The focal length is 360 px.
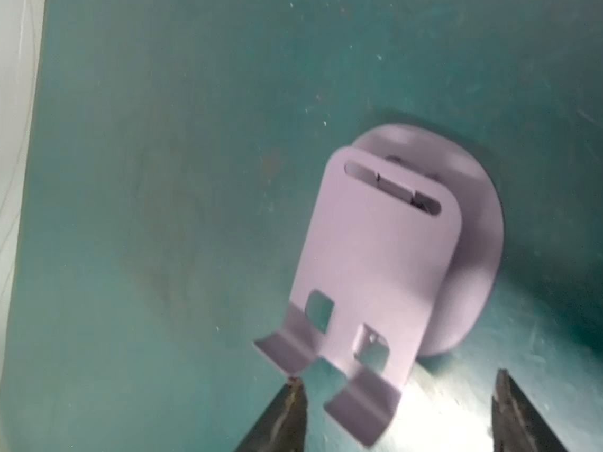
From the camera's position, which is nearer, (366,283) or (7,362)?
(366,283)

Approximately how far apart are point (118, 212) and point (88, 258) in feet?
0.235

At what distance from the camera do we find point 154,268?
0.957 feet

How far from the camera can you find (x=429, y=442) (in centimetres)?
13.5

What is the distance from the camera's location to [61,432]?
0.431 meters

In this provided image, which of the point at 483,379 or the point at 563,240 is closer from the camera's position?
the point at 563,240

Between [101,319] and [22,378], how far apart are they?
245 mm

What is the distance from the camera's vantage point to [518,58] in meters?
0.103

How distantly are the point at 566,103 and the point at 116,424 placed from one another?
14.82 inches

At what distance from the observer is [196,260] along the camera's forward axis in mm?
251

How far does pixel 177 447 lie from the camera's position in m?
0.272

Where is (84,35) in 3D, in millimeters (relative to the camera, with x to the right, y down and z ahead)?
(-194, -169, 383)

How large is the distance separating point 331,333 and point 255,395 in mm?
88

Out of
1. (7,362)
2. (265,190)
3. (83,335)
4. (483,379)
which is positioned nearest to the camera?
(483,379)

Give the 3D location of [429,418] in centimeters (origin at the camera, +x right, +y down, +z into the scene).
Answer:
(5.0, 6.9, 13.5)

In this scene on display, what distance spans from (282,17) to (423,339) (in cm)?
16.3

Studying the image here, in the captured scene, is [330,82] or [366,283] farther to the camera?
[330,82]

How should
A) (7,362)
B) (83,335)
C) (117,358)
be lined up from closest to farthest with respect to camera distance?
(117,358) → (83,335) → (7,362)

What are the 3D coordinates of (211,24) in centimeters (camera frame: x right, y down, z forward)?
(-5.3, -11.7, 23.3)

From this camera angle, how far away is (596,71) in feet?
0.284

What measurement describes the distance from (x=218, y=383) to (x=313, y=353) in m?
0.105

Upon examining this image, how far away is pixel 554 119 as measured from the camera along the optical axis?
0.315ft

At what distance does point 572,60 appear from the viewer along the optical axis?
0.299 ft
